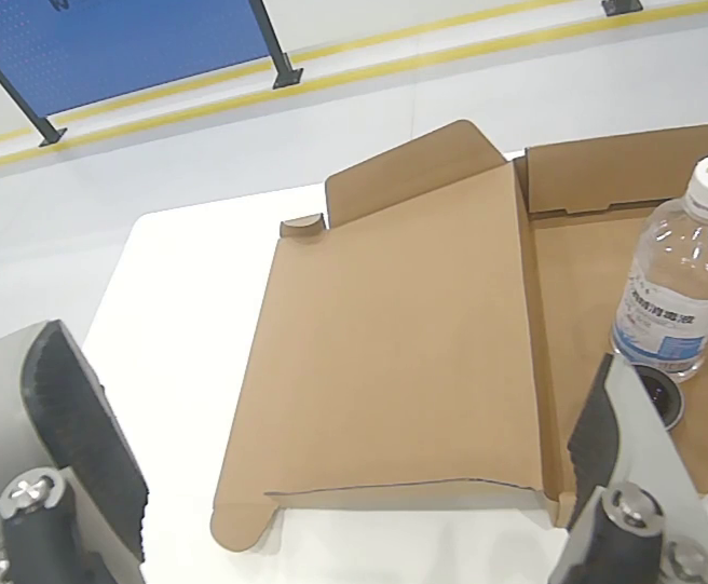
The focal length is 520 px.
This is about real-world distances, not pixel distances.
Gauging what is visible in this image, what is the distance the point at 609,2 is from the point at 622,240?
2.20 m

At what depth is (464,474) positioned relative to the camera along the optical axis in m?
0.34

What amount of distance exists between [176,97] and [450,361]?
270.9 cm

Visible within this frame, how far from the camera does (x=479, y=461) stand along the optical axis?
13.27 inches

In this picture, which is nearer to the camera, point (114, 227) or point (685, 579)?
point (685, 579)

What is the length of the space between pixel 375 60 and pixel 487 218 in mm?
2163

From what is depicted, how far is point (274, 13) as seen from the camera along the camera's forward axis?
2.38 meters

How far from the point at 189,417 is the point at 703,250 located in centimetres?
43.1

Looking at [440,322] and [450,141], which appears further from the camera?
[450,141]

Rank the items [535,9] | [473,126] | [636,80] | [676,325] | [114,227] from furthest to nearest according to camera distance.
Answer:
[535,9], [114,227], [636,80], [473,126], [676,325]

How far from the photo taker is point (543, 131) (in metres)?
1.82

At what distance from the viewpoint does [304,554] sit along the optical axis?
0.38m

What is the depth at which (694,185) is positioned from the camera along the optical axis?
0.28 metres

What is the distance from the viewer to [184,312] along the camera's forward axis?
578mm

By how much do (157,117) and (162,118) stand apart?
1.43 inches

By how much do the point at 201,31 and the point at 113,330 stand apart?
2.32 metres

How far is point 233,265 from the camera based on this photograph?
603 mm

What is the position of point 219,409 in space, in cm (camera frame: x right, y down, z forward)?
(-12.8, 11.3, 48.4)

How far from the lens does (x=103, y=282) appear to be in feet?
6.35

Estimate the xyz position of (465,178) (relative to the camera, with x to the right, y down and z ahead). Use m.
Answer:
(0.107, -0.108, 0.505)

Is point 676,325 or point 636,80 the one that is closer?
point 676,325

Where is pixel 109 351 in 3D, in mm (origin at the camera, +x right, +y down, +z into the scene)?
(-278, 67, 572)

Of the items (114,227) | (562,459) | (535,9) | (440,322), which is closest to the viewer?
(562,459)
